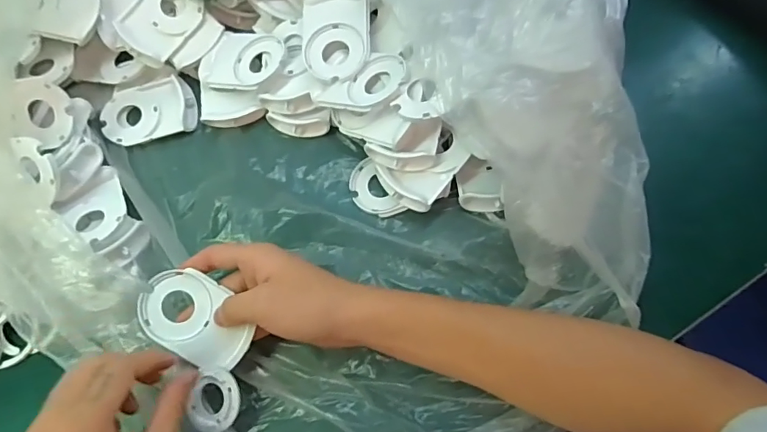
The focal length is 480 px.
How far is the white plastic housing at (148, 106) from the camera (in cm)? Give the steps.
Edge pixels: (101, 121), (196, 98)
Physical span ~ 9.0 cm
Span in the image = sqrt((196 - 101)**2 + (121 - 98)**2) = 98 px
Depth = focal length * physical span / span in the image = 480 * 9.0 / 98 = 44.1 cm
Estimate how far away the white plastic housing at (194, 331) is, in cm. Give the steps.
Edge pixels: (148, 283), (249, 347)
Physical span ~ 8.6 cm
Span in the image = sqrt((249 - 148)**2 + (347 - 283)**2) = 120 px
Depth = focal length * physical span / span in the image = 480 * 8.6 / 120 = 34.4 cm
